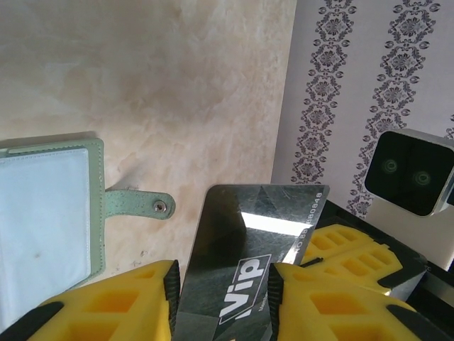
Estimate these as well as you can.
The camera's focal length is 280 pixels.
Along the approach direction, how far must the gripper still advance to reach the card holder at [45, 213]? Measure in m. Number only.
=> 0.064
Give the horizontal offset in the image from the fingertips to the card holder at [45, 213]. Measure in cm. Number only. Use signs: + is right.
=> -10.4
